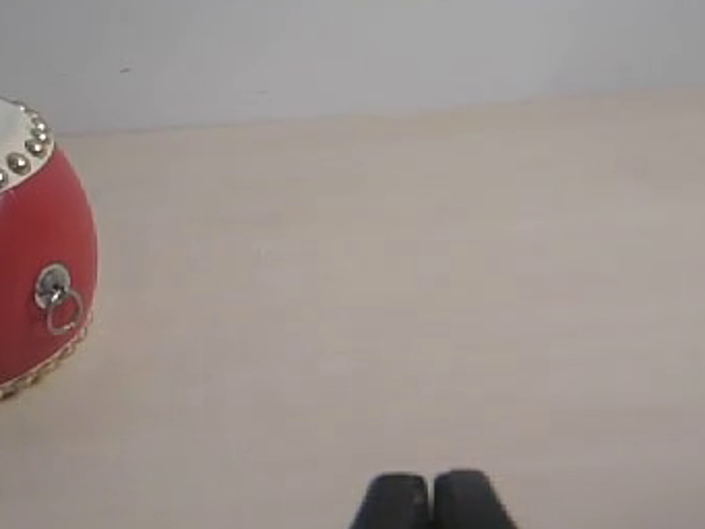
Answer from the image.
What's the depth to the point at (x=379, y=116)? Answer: 0.662 m
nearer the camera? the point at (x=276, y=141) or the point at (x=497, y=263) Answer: The point at (x=497, y=263)
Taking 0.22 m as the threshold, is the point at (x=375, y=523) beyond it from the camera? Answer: No
